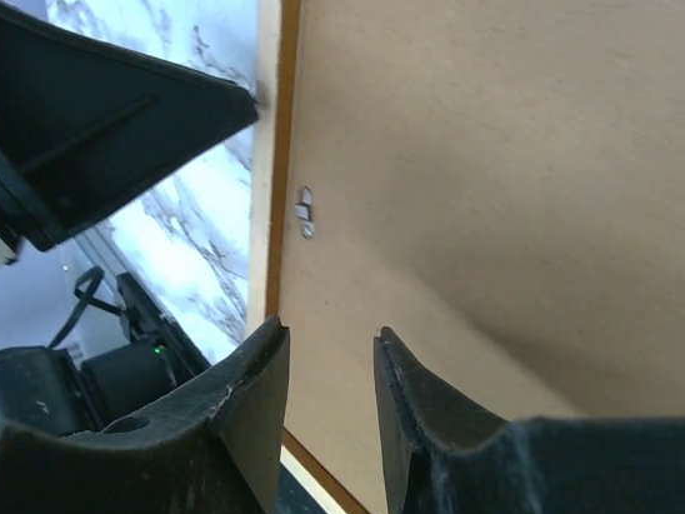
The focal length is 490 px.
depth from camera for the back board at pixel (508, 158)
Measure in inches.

about 5.4 in

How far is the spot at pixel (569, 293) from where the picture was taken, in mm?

about 132 mm

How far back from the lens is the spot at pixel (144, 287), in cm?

about 42.3 cm

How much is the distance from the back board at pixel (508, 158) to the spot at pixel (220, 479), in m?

about 0.109 m

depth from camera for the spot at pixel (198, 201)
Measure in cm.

about 30.3 cm

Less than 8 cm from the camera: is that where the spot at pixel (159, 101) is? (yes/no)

no

